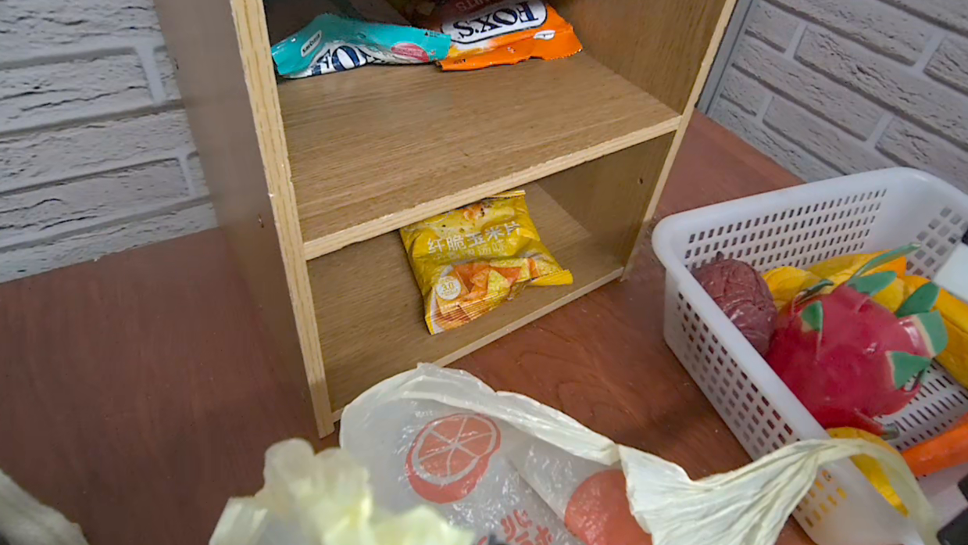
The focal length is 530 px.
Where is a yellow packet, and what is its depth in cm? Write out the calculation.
Position in the image: (476, 251)
Endpoints: (417, 281), (540, 238)
Apparent span = √((540 − 417)² + (281 − 238)²) = 130 px
Real span ≈ 12.3 cm
Depth = focal length × real span / apparent span = 530 × 12.3 / 130 = 50.1 cm
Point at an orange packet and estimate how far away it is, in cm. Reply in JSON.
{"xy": [461, 0], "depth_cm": 45.2}
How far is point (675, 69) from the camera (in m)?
0.403
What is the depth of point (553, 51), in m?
0.456
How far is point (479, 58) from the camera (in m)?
0.423
